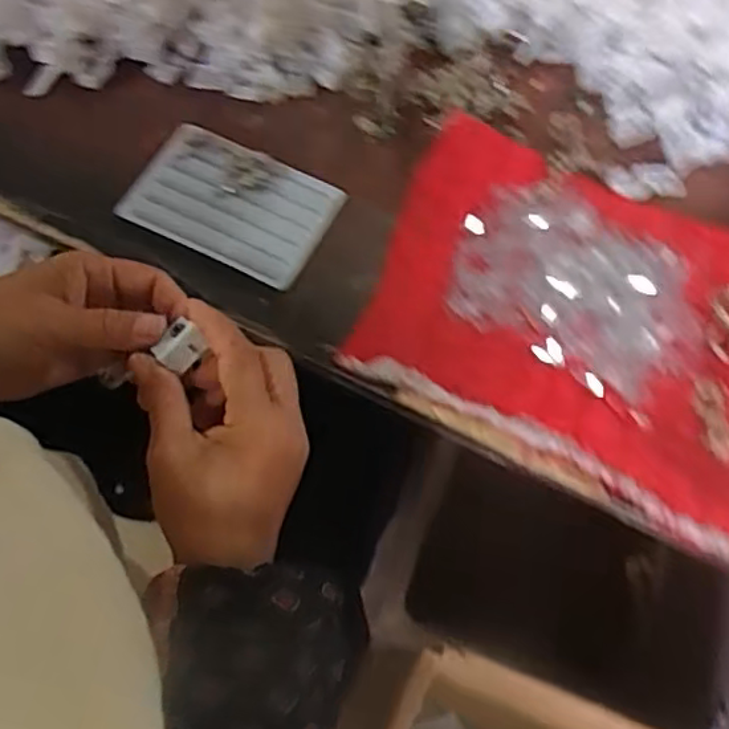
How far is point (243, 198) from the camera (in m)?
0.543
